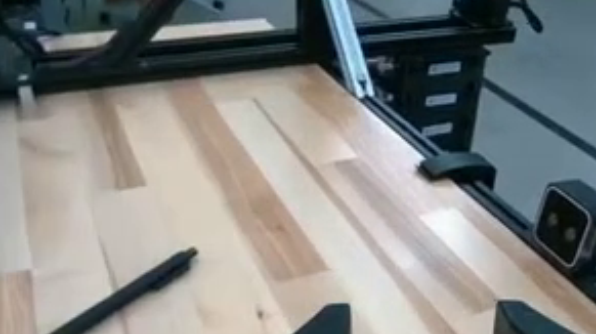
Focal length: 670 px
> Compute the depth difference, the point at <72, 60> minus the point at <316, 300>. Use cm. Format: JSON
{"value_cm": 30.8}
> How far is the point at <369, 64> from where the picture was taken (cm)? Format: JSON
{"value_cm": 82.2}
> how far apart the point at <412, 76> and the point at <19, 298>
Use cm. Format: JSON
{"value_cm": 56.2}
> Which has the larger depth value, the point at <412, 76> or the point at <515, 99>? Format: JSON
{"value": "point at <515, 99>"}
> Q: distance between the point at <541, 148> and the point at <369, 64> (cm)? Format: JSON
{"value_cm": 205.6}
